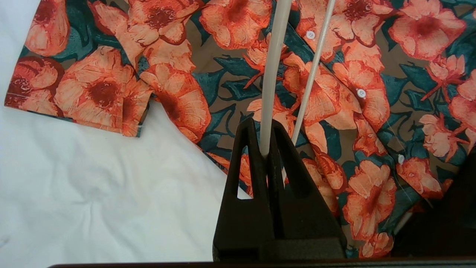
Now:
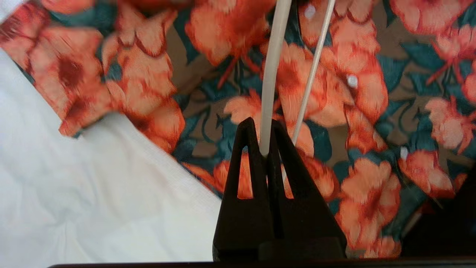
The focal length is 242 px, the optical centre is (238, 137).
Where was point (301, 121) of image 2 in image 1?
[317, 123]
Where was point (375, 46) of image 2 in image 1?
[380, 66]
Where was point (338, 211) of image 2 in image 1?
[346, 203]
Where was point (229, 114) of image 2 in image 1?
[252, 112]
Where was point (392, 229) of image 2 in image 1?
[387, 225]
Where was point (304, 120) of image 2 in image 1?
[319, 122]
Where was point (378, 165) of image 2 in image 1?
[380, 167]
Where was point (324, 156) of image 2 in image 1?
[335, 155]
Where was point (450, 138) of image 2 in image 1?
[438, 148]
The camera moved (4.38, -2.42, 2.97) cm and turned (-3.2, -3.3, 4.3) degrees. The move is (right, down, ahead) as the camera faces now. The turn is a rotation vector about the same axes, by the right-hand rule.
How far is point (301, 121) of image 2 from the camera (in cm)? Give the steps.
Match in image 1: (317, 123)
Lens distortion: small
Without the rotation = (317, 123) rotated by (3.2, 3.3, -4.3) degrees = (331, 102)
Parallax in x = 331 - 301 = 30 px
Pixels from centre = 331 - 238 = 93 px
Depth = (focal length × move right - pixels from centre × move ahead) / parallax = (242 × 4.38 - 93 × 2.97) / 30 = (1059.96 - 276.21) / 30 = 783.75 / 30 = 26.1 cm
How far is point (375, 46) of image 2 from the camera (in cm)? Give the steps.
Match in image 1: (380, 66)
Lens distortion: small
Without the rotation = (380, 66) rotated by (3.2, 3.3, -4.3) degrees = (396, 36)
Parallax in x = 396 - 375 = 21 px
Pixels from centre = 396 - 238 = 158 px
Depth = (focal length × move right - pixels from centre × move ahead) / parallax = (242 × 4.38 - 158 × 2.97) / 21 = (1059.96 - 469.26) / 21 = 590.7 / 21 = 28.1 cm
